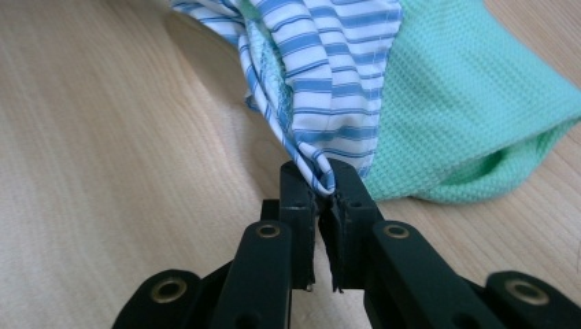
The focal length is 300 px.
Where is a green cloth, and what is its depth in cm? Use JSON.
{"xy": [481, 110], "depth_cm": 9.7}
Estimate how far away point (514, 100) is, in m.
0.10
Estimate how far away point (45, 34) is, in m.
0.13
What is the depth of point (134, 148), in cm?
12.0
